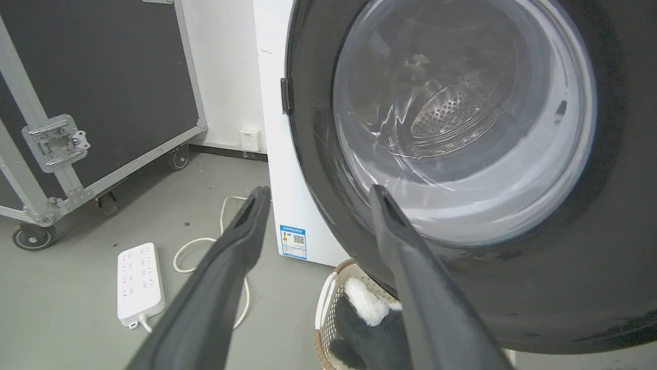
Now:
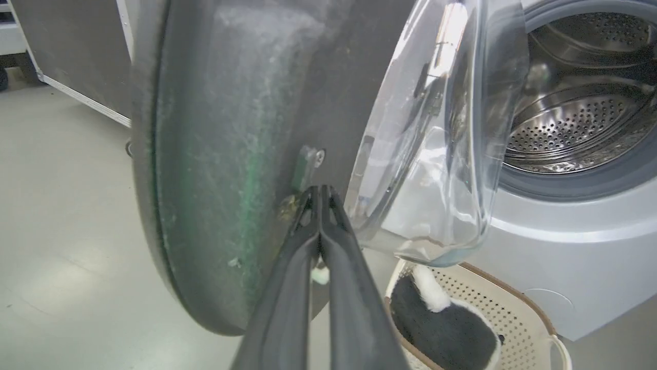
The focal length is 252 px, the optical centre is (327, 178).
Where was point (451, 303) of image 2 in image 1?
[389, 310]
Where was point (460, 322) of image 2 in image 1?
[400, 328]
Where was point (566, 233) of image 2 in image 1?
[474, 207]
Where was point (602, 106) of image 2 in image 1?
[462, 83]
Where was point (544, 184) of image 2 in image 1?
[439, 167]
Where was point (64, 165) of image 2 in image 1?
out of view
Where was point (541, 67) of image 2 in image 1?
[399, 60]
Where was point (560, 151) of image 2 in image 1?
[442, 134]
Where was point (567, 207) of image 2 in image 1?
[465, 183]
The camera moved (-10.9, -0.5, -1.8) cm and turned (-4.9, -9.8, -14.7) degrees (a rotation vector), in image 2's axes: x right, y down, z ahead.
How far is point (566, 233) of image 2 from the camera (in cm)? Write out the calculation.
Same point in image 1: (474, 207)
Lens distortion: too large to triangulate
Estimated depth ≈ 45.6 cm
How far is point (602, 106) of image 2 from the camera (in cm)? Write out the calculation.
Same point in image 1: (462, 83)
Lens distortion: too large to triangulate
Estimated depth ≈ 37.6 cm
